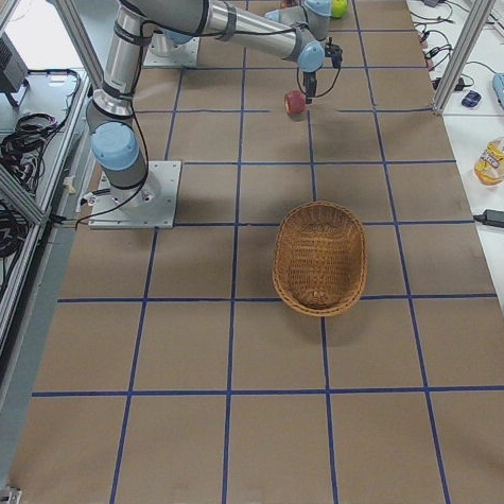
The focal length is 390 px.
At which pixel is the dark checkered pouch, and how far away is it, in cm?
(471, 99), 151.9 cm
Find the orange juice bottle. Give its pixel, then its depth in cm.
(499, 156), 124.4 cm
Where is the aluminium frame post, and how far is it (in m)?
(475, 16), 1.104 m
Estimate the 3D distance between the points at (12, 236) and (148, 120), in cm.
102.7
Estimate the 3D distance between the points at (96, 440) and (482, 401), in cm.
90.5
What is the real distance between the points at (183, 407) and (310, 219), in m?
0.610
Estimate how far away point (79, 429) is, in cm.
90.8
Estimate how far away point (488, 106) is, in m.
1.541
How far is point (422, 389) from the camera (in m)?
0.945
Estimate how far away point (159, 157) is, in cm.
130.9
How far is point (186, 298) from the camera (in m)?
1.066
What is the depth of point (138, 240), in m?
1.155
